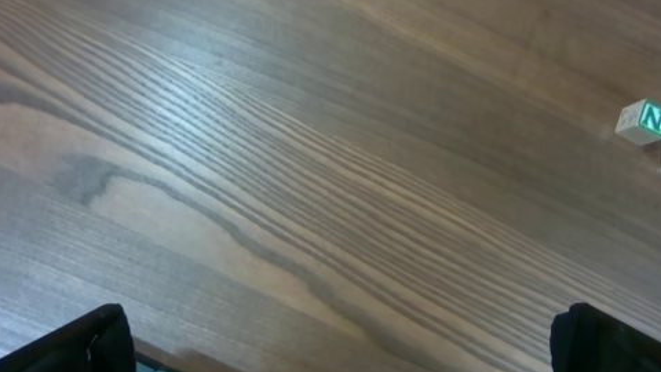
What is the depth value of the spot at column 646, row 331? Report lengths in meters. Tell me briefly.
Looks like 0.398 m.
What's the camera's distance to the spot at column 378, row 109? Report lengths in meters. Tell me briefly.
About 0.415 m.
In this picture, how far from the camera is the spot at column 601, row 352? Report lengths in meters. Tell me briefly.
Estimated at 0.082 m.
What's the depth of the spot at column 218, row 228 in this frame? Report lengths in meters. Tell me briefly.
About 0.393 m.
